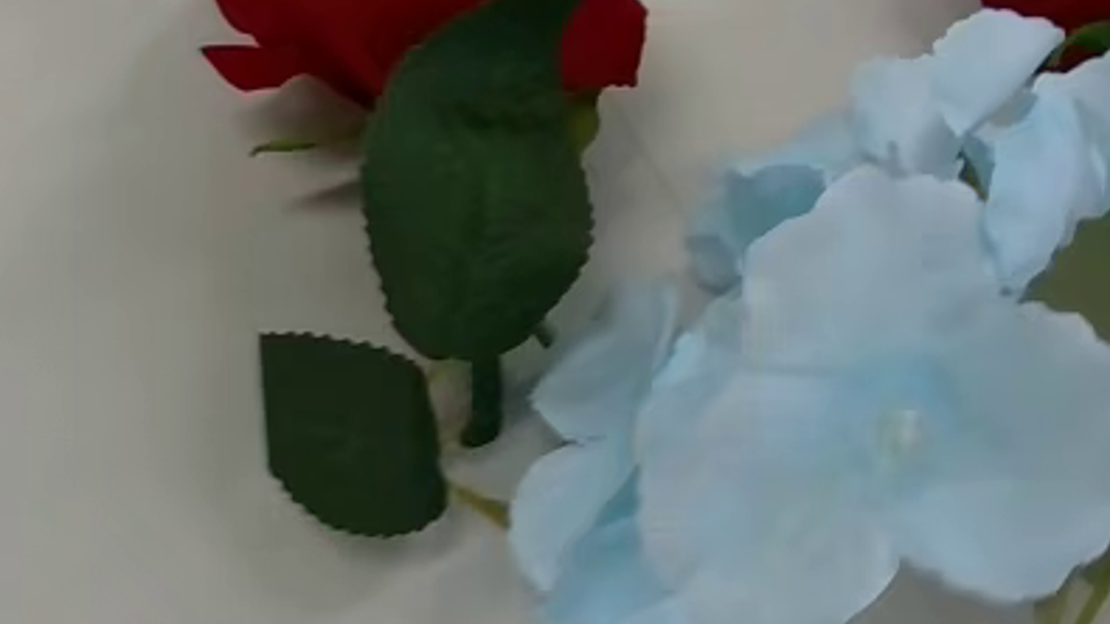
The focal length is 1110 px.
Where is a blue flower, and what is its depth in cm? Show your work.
Pixel: (869, 380)
Edge pixels: (689, 616), (1031, 303)
Span in pixels = sqrt((1031 - 689)**2 + (616 - 303)**2) = 464 px
Actual span ~ 5.9 cm
Distance from the camera = focal length * actual span / span in pixels = 1110 * 5.9 / 464 = 14.1 cm
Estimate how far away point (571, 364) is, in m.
0.23
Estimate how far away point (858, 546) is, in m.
0.14
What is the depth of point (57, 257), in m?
0.22
